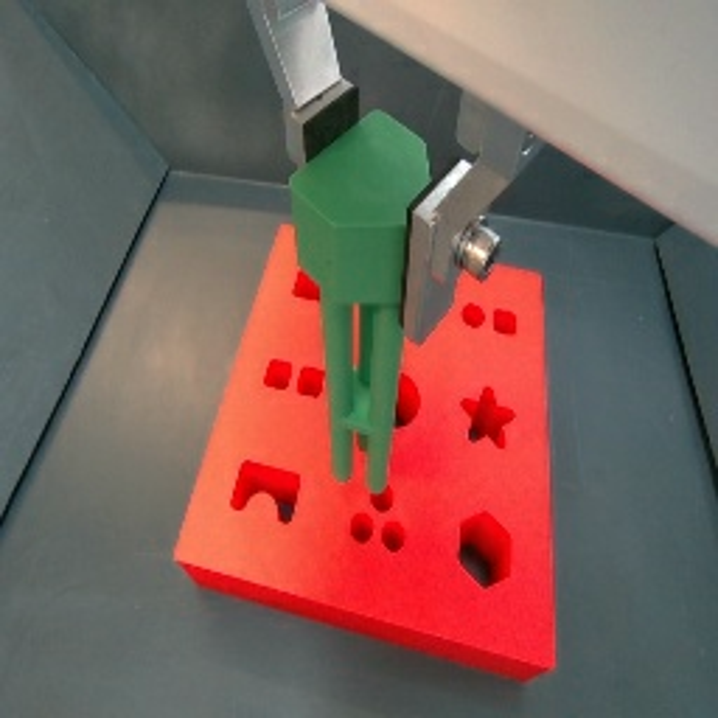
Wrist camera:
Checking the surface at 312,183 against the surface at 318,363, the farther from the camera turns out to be the surface at 318,363.
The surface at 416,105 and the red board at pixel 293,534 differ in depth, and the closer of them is the red board at pixel 293,534.
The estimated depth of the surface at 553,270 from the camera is 43.6 centimetres.
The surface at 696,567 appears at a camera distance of 31.4 centimetres.
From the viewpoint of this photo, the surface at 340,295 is 14.4 centimetres away.
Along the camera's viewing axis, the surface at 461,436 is 30.3 centimetres out.
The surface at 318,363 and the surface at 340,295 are 18.6 centimetres apart.
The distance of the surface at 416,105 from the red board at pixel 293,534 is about 30.8 centimetres.
